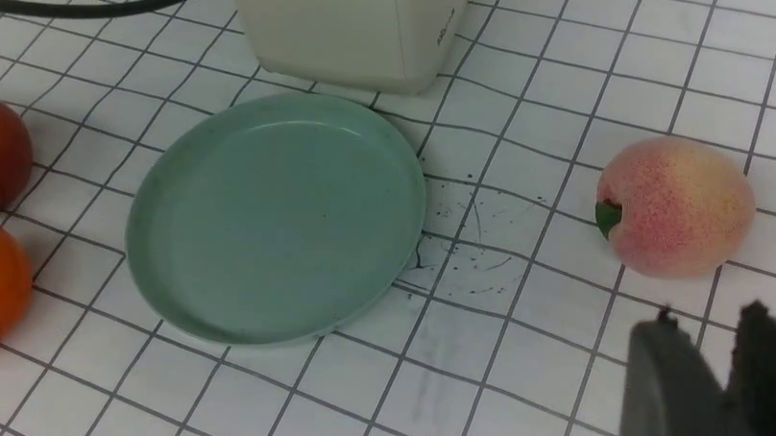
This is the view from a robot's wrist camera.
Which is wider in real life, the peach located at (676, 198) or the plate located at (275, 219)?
The plate
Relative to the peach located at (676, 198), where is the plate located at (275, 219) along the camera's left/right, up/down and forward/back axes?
213mm to the left, 16mm down and 111mm forward
